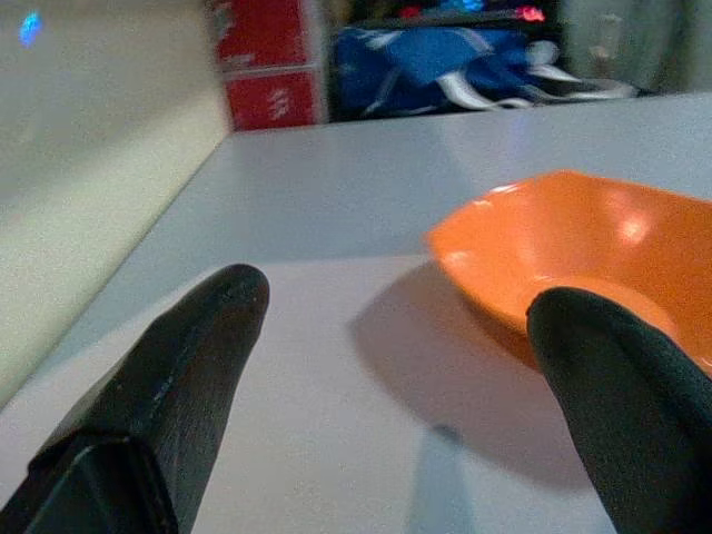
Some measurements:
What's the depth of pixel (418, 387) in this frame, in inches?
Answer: Approximately 9.6 inches.
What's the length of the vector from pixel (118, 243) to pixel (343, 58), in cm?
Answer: Approximately 57.2 centimetres.
